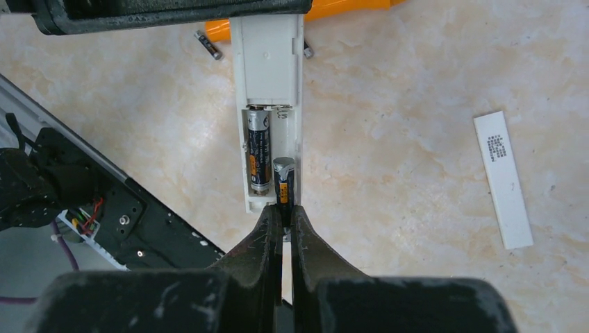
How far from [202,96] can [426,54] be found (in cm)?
27.2

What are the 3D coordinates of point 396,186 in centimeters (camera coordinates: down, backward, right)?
(2.1, -35.1, 11.9)

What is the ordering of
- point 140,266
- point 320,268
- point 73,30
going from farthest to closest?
point 140,266 → point 73,30 → point 320,268

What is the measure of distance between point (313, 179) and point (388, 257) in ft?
0.43

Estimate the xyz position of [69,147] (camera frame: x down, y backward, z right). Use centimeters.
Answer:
(-3.1, -43.3, -32.8)

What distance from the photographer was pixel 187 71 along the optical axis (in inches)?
15.26

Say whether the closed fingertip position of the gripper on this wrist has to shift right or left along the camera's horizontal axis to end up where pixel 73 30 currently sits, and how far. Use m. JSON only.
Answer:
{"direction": "left", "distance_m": 0.068}

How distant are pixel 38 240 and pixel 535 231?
0.69 metres

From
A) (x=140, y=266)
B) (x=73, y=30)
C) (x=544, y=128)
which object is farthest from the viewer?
(x=140, y=266)

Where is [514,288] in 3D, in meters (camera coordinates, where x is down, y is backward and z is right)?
(0.137, -0.337, 0.250)

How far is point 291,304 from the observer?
15.68 inches

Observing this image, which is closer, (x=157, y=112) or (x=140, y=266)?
(x=157, y=112)

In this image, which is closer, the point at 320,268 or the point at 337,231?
the point at 320,268

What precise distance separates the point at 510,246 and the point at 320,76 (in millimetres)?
287

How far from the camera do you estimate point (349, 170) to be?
0.36m

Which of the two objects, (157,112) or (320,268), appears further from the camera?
(157,112)

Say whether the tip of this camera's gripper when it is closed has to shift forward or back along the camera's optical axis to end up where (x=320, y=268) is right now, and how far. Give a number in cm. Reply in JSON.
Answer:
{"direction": "back", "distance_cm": 7.5}

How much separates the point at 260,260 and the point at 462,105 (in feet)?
1.06

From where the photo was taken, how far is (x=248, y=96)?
0.422 ft

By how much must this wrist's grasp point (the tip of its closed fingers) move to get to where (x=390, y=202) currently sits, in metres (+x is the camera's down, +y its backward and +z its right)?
(0.019, -0.205, 0.116)

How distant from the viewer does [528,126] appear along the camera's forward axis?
31.4 centimetres

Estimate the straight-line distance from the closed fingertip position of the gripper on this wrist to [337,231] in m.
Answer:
0.24

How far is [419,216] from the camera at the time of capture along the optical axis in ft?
1.15

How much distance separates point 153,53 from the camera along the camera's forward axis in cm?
39.5

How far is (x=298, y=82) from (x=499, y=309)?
0.11 metres

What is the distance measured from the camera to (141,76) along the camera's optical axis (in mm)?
403

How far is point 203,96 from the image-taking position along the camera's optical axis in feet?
1.27
